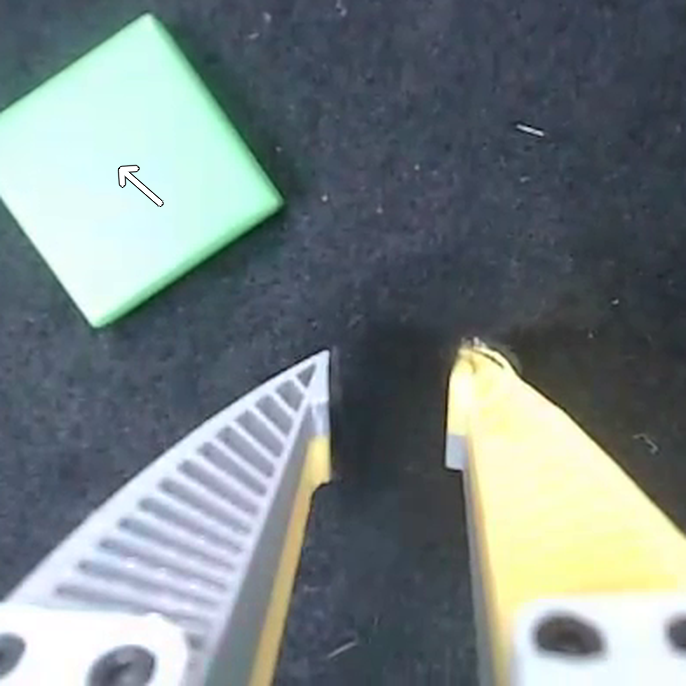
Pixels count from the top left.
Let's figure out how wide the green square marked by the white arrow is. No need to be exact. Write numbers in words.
three centimetres
